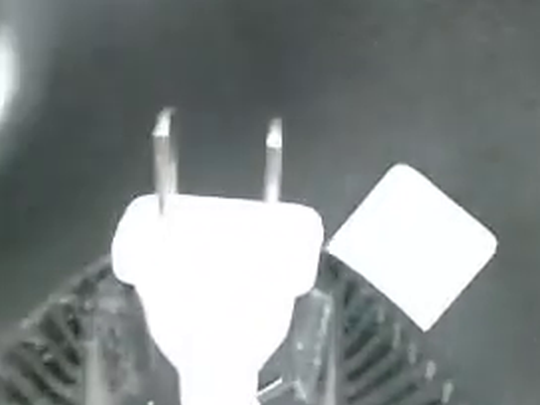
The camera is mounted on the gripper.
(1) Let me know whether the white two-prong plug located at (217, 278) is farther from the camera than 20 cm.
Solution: no
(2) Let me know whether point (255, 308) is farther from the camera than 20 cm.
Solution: no
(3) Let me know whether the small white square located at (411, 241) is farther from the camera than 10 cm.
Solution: yes
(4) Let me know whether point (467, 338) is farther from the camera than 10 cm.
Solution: yes
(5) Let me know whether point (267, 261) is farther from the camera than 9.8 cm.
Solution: yes
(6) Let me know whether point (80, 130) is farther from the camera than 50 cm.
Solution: no
